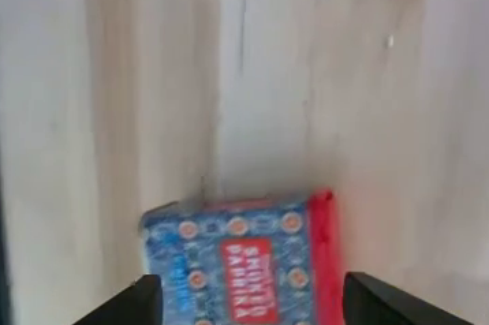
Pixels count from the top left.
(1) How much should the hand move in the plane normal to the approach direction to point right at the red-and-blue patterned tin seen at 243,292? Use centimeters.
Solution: Left 0.1cm / down 3.5cm
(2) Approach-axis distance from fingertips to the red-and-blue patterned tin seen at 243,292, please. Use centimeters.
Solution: Approximately 6.6cm
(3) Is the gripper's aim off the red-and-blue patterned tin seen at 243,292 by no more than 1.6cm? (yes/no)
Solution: No
